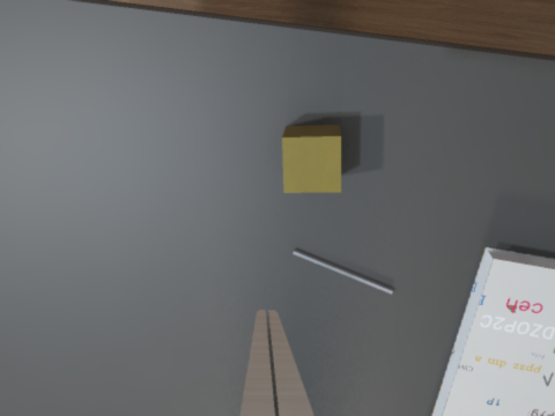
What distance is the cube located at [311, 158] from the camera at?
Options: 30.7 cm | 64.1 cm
30.7 cm

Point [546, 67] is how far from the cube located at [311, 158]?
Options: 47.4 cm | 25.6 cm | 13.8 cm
13.8 cm

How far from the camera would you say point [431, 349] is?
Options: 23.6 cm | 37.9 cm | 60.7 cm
37.9 cm

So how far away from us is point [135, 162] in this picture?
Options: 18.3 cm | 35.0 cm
35.0 cm

